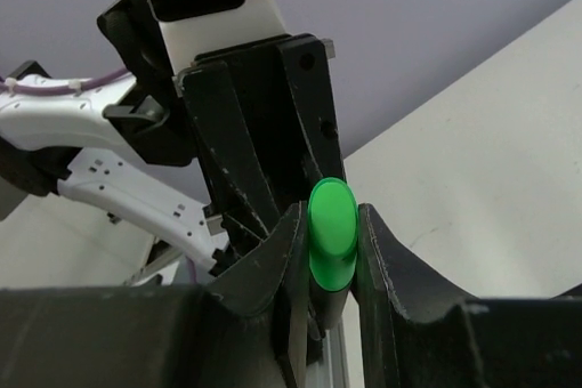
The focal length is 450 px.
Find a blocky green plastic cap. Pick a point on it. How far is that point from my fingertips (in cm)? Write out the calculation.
Where the fingertips would meet: at (333, 192), depth ≈ 14.9 cm
Blocky green plastic cap: at (332, 204), depth ≈ 13.3 cm
Forward = object depth − fingertip depth = 13.3 − 14.9 = -1.6 cm
Right of the fingertips ≈ 0.0 cm
Down from the fingertips ≈ 0.2 cm
Total distance = √(forward² + right² + down²) = √((-1.6)² + 0.0² + 0.2²) = 1.6 cm
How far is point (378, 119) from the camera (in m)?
0.808
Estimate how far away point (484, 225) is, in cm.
50.5
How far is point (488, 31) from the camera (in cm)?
73.7
